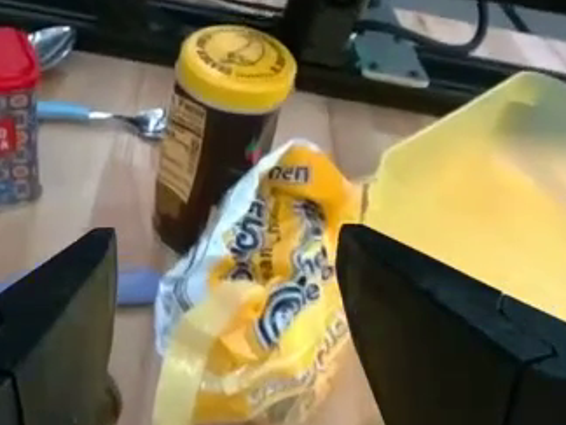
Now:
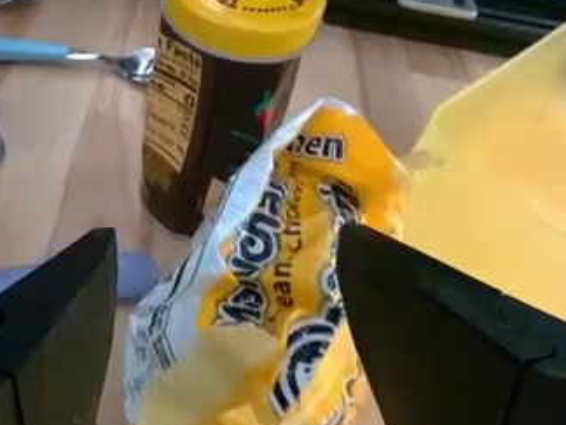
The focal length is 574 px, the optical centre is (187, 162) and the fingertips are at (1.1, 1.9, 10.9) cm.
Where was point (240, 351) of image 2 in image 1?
[237, 299]
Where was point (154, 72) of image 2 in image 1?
[168, 124]
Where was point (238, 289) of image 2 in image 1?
[235, 269]
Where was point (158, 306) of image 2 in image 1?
[178, 278]
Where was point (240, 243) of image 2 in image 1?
[236, 237]
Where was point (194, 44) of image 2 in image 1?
[200, 100]
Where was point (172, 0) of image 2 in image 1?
[183, 69]
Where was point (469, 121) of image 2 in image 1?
[412, 161]
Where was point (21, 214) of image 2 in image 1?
[56, 239]
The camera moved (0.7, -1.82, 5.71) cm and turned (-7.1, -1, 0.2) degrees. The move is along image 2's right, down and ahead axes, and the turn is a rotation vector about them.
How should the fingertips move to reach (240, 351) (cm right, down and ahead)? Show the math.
Match in image 1: (237, 299)
Lens distortion: small
Without the rotation = (237, 299) rotated by (7.1, 1, -0.2) degrees = (246, 226)
Parallax in y = 226 - 351 = -125 px
Pixels from centre = 226 - 162 = 64 px
Depth = (focal length * move down - pixels from centre * move ahead) / parallax = (574 * (-1.82) - 64 * 5.71) / (-125) = (-1044.68 - 365.44) / (-125) = -1410.12 / (-125) = 11.3 cm
Right of the camera = (x - centre x) * depth / focal length = (240 - 187) * 11.3 / 574 = 1.0 cm
Down from the camera = (y - centre y) * depth / focal length = (351 - 162) * 11.3 / 574 = 3.7 cm
From the fingertips = (right, down, depth) - fingertips = (1.0, 3.7, 11.3) - (1.1, 1.9, 10.9) = (-0.1, 1.8, 0.4) cm
Between the fingers? no
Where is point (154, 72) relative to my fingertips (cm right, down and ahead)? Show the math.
Match in image 1: (168, 124)
Lens distortion: small
Without the rotation = (168, 124) rotated by (7.1, 1, -0.2) degrees = (178, 52)
Parallax in x = 178 - 154 = 24 px
Pixels from centre = 178 - 187 = -9 px
Depth = (focal length * move right - pixels from centre * move ahead) / parallax = (574 * 0.7 - (-9) * 5.71) / 24 = (401.8 - (-51.39)) / 24 = 453.19 / 24 = 18.9 cm
Right of the camera = (x - centre x) * depth / focal length = (154 - 187) * 18.9 / 574 = -1.1 cm
Down from the camera = (y - centre y) * depth / focal length = (72 - 162) * 18.9 / 574 = -3.0 cm
From the fingertips = (right, down, depth) - fingertips = (-1.1, -3.0, 18.9) - (1.1, 1.9, 10.9) = (-2.2, -4.9, 8.0) cm
Between the fingers? no
